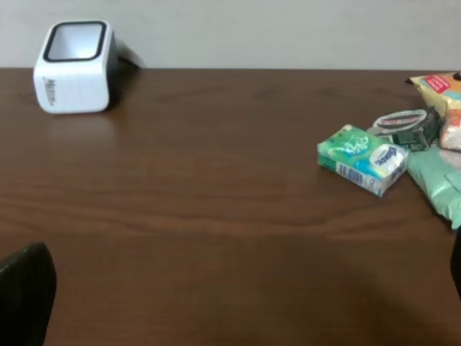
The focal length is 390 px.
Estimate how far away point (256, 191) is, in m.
0.37
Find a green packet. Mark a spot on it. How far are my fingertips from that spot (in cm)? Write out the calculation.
Where the fingertips would meet: at (243, 271), depth ~ 9.5 cm
Green packet: at (358, 154), depth ~ 37.4 cm
Ahead = object depth - fingertip depth = 37.4 - 9.5 = 27.9 cm
Right of the fingertips ~ 11.0 cm
Down from the fingertips ~ -1.0 cm
Total distance = sqrt(ahead**2 + right**2 + down**2) = sqrt(27.9**2 + 11.0**2 + (-1.0)**2) = 30.0 cm
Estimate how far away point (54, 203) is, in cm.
35.4
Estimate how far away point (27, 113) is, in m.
0.49
